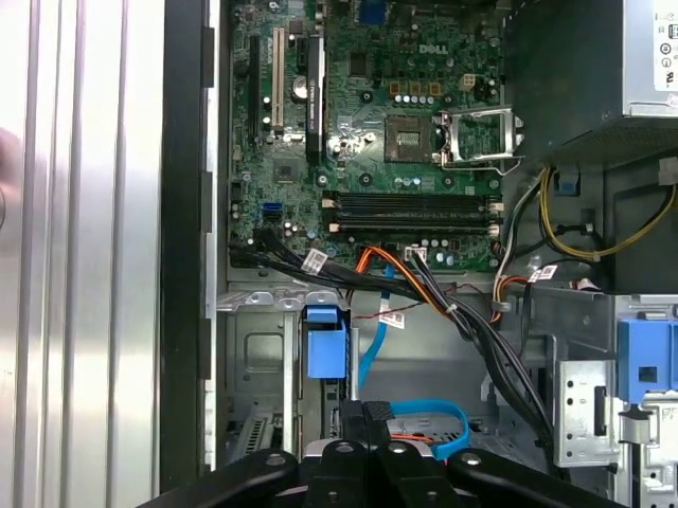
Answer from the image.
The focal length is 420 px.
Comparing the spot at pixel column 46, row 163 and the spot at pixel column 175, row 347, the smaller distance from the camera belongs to the spot at pixel column 175, row 347.
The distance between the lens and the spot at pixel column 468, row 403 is 0.399 m.
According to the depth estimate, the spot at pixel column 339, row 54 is 0.377 m from the camera.
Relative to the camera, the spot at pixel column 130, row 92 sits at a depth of 0.385 m.
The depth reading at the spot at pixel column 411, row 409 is 0.378 m.
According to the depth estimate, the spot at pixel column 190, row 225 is 0.212 m from the camera.
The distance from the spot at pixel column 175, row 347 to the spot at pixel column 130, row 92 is 0.285 m.
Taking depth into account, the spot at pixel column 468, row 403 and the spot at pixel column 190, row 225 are 0.315 m apart.
